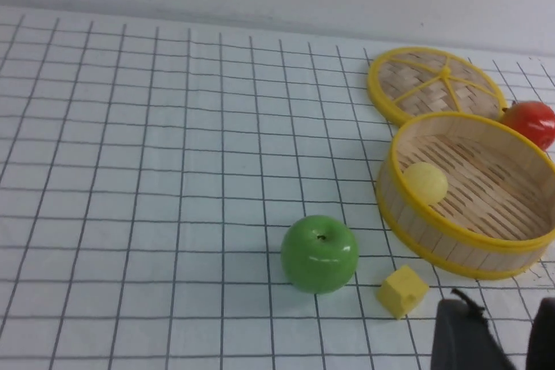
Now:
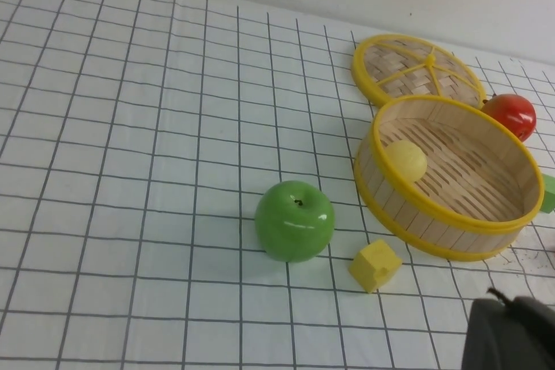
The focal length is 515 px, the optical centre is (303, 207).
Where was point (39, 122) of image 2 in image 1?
[72, 174]
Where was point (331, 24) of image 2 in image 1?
[344, 44]
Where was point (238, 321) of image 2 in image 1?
[271, 355]
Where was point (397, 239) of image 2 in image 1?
[423, 261]
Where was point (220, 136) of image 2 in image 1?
[243, 172]
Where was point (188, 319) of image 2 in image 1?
[223, 356]
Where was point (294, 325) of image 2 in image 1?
[325, 356]
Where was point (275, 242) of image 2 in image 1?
[301, 276]
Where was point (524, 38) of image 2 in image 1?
[542, 39]
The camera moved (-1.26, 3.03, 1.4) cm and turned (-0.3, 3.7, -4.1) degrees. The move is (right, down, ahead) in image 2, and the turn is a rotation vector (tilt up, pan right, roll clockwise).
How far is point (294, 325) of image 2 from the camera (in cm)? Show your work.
Match in image 1: (325, 356)
Lens distortion: small
Corrected for the turn = (325, 356) rotated by (0.3, -3.7, 4.1) degrees = (281, 353)
Disparity in y = 353 - 325 = 28 px
Pixels from centre = 353 - 207 = 146 px
Depth = (focal length * move down - pixels from centre * move ahead) / disparity = (515 * 3.03 - 146 * 1.4) / 28 = (1560.45 - 204.4) / 28 = 1356.05 / 28 = 48.4 cm
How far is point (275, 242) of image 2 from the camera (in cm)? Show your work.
Match in image 1: (301, 276)
Lens distortion: small
Corrected for the turn = (301, 276) rotated by (0.3, -3.7, 4.1) degrees = (263, 272)
Disparity in y = 272 - 242 = 30 px
Pixels from centre = 272 - 207 = 65 px
Depth = (focal length * move down - pixels from centre * move ahead) / disparity = (515 * 3.03 - 65 * 1.4) / 30 = (1560.45 - 91) / 30 = 1469.45 / 30 = 49.0 cm
